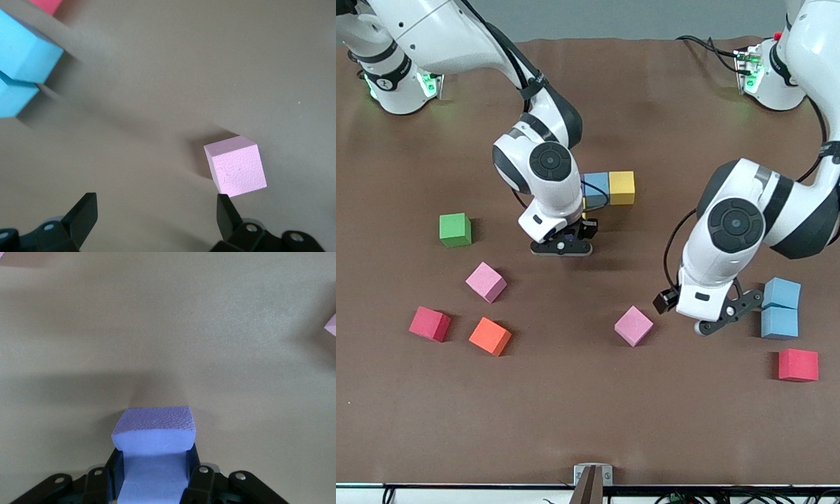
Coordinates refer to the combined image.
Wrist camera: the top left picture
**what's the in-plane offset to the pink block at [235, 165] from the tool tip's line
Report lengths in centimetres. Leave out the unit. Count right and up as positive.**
(+9.3, +0.7)

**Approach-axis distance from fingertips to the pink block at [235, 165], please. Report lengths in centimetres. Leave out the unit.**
9.3

